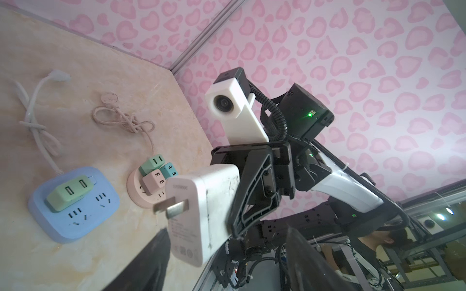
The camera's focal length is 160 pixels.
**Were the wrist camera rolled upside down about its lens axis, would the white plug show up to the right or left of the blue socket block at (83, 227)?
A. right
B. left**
B

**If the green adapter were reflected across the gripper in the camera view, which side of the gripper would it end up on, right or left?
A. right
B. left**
A

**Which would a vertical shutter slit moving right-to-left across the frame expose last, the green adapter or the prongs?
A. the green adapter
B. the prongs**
A

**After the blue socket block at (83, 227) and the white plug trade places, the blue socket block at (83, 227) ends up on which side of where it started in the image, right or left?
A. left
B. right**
B

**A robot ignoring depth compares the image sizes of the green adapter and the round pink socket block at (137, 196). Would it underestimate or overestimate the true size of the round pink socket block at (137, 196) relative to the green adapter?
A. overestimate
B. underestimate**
B

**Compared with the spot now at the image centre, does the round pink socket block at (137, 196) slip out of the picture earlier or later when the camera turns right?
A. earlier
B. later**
A

